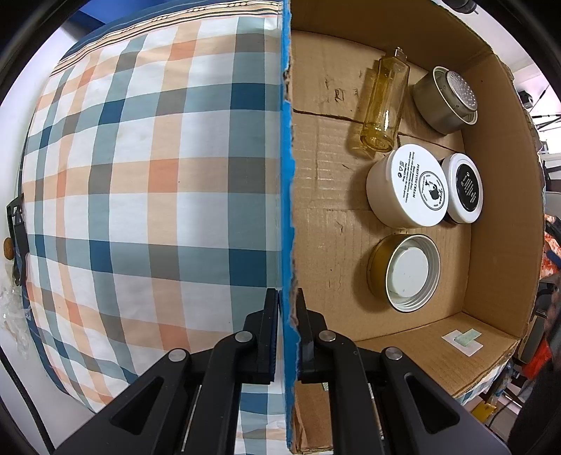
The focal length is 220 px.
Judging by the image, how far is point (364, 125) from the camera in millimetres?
194

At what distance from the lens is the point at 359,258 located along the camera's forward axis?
21.5 centimetres

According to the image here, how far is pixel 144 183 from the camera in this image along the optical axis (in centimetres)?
19.4

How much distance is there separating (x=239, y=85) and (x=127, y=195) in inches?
6.92

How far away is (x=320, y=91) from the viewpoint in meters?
0.20

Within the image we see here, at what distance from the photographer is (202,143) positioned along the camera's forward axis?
0.20 m

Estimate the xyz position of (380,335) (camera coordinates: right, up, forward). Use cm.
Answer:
(12.1, -12.2, 22.4)

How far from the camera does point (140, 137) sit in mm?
189

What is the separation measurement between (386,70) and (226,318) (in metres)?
0.34

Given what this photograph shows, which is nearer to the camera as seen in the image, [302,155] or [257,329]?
[257,329]

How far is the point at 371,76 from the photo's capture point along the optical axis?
20.3 cm

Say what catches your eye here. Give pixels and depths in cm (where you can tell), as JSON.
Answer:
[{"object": "metal shaker tin", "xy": [447, 102]}, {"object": "yellow glass bottle", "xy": [384, 105]}, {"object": "white lid", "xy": [407, 273], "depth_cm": 18.4}, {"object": "white cream jar", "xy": [409, 186], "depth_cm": 15.7}, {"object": "cardboard box", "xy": [330, 147], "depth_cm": 20.5}, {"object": "plaid sheet", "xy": [140, 175], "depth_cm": 19.3}]

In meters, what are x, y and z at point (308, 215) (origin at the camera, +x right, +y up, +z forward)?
(0.026, 0.020, 0.206)

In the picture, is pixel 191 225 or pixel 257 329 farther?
pixel 191 225

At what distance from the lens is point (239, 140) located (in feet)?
0.65

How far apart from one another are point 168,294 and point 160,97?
231 millimetres

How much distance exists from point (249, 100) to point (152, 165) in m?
0.13
